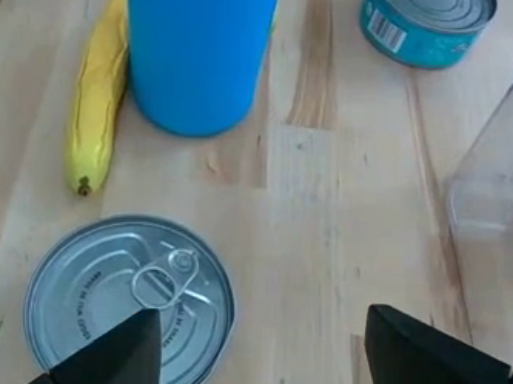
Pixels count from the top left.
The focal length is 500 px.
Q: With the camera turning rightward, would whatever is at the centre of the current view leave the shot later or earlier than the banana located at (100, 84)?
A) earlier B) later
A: B
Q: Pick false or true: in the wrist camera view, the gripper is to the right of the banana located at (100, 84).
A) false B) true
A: B
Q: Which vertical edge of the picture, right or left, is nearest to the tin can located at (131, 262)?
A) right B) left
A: B
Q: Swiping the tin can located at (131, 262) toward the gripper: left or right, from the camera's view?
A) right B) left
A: A
